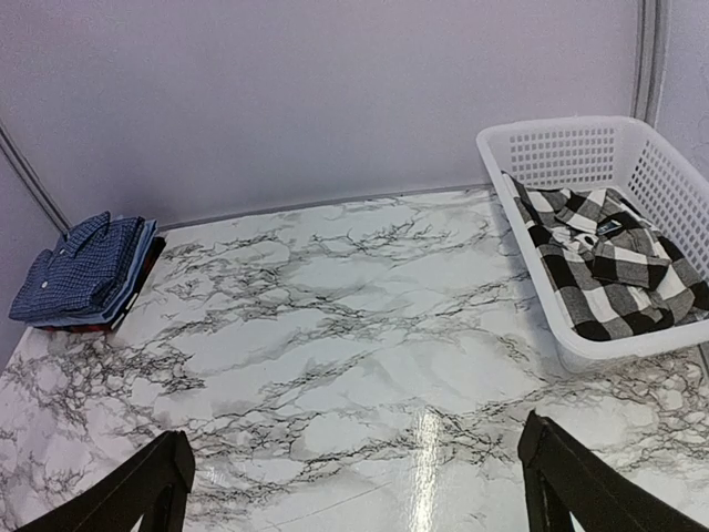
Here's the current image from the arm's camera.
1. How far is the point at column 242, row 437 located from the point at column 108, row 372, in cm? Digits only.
26.4
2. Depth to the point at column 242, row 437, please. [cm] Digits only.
35.9
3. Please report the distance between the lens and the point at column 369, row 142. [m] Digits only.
0.544
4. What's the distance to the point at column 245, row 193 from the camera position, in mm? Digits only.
645
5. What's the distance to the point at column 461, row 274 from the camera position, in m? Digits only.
0.439
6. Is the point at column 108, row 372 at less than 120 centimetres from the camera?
yes
